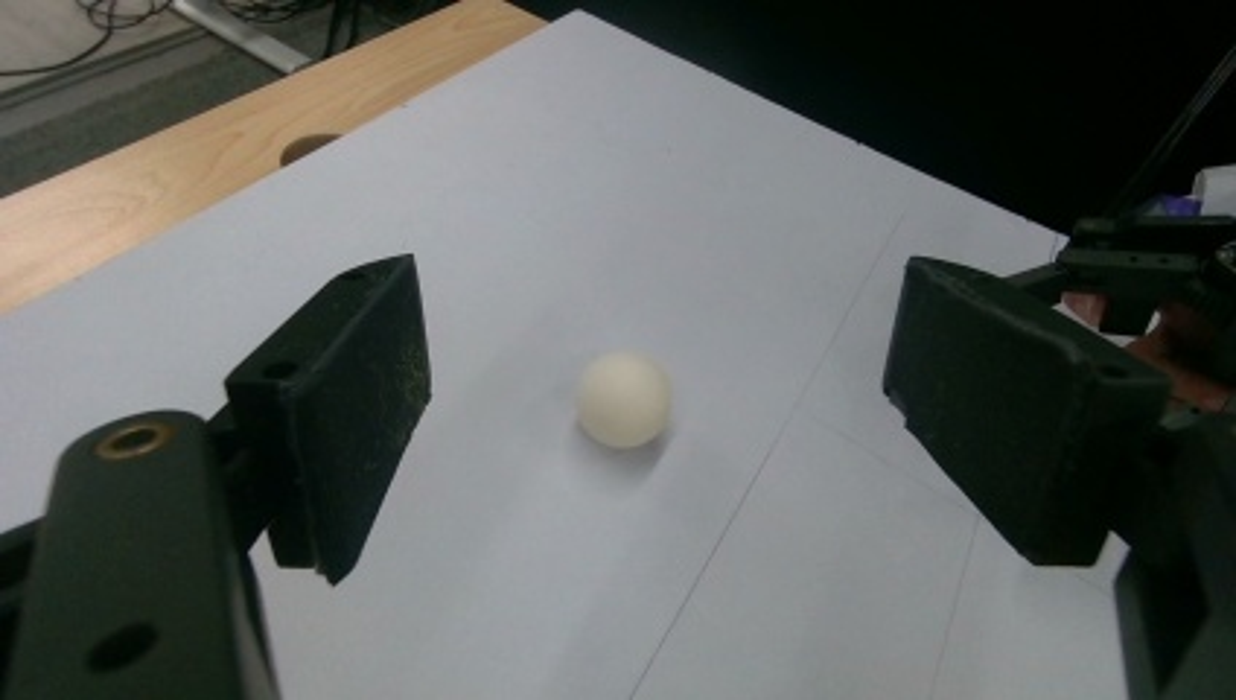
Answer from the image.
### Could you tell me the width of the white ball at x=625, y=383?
~36 mm

